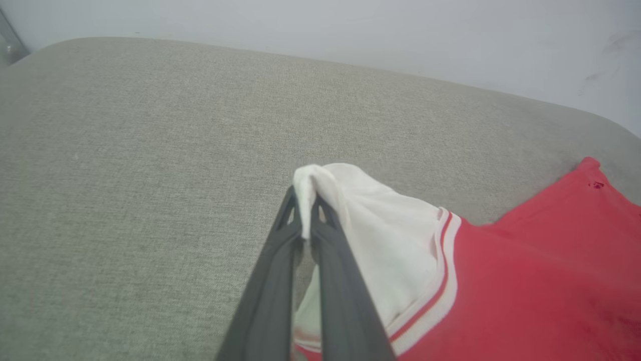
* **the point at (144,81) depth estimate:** 27.7 cm.
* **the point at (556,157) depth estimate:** 30.6 cm.
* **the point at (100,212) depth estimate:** 16.8 cm.
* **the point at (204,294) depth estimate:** 15.0 cm.
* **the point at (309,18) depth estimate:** 49.9 cm.
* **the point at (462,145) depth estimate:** 28.4 cm.
